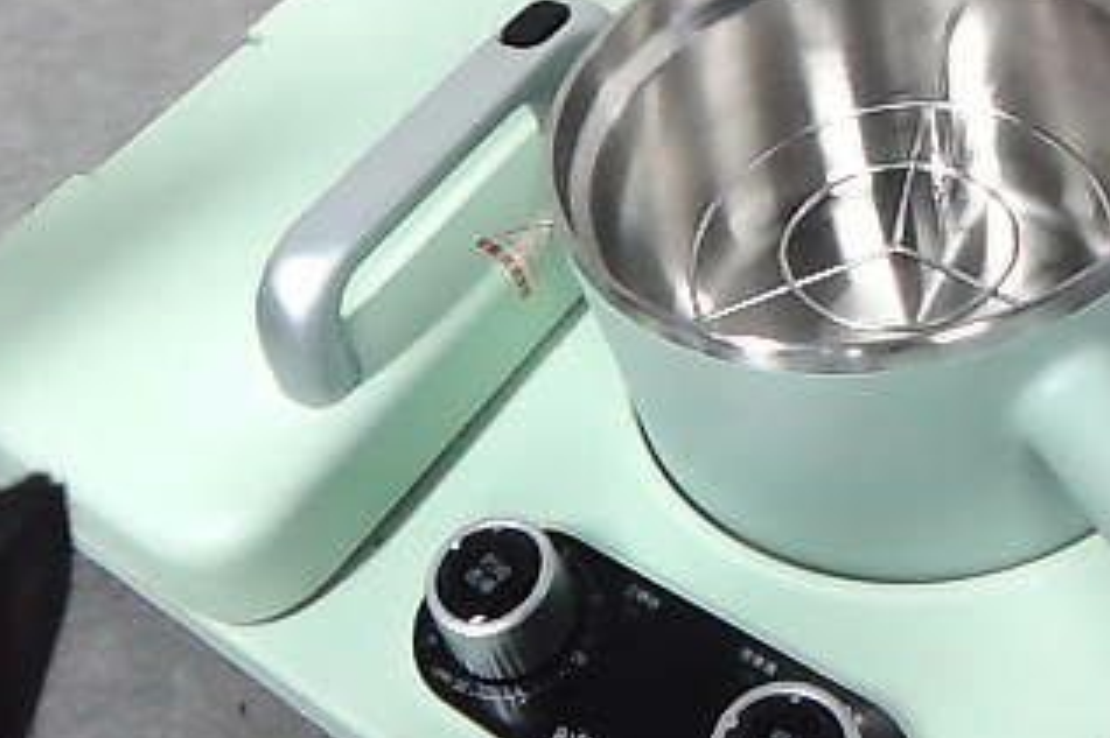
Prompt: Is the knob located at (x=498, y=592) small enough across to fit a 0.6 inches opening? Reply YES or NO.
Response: NO

